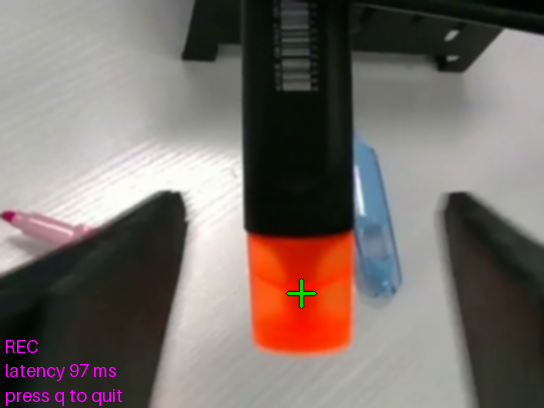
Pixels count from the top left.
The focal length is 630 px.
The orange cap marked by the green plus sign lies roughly 2 centimeters from the fingertips.
